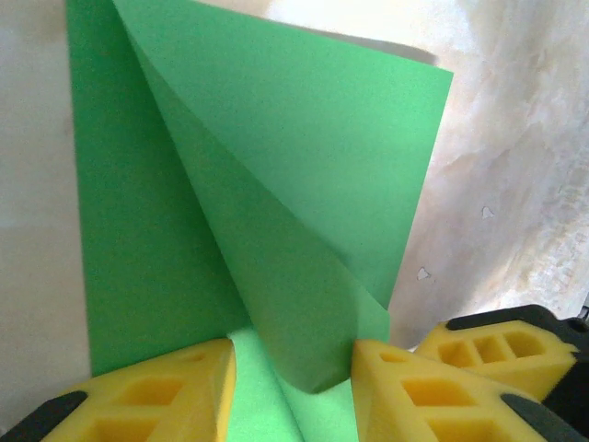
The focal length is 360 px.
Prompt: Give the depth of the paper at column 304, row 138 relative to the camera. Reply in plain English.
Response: I'd say 8.5 cm.

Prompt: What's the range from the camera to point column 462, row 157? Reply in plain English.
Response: 14.0 cm.

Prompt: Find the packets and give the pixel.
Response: I can't see the packets here.

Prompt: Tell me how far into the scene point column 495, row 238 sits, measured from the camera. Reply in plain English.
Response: Point column 495, row 238 sits about 19.3 cm away.

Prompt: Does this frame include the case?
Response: No

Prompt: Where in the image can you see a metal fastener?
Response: This image doesn't seem to have a metal fastener in it.

